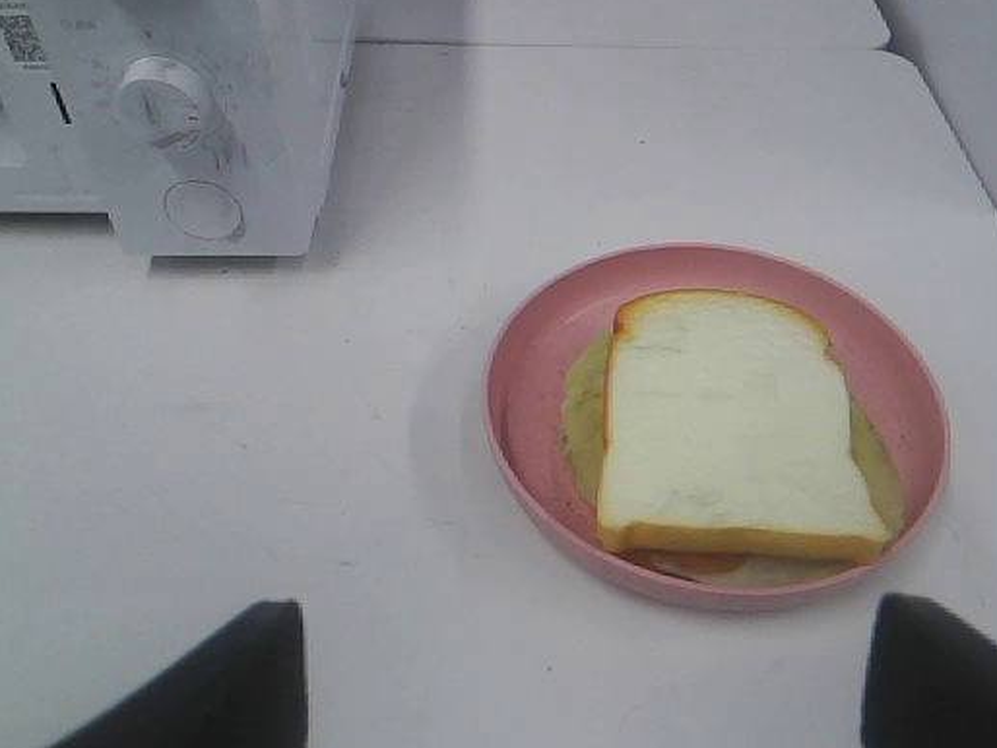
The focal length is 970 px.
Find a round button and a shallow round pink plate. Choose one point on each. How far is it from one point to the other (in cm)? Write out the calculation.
Round button: at (202, 210), depth ≈ 47.8 cm
Shallow round pink plate: at (555, 326), depth ≈ 48.5 cm
Difference across the image ≈ 18.1 cm
Depth difference = 48.5 − 47.8 = 0.7 cm
Distance = √(difference across the image² + depth difference²) = √(18.1² + 0.7²) = 18.1 cm
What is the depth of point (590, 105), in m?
0.643
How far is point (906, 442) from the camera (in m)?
0.447
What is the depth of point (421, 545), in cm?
41.4
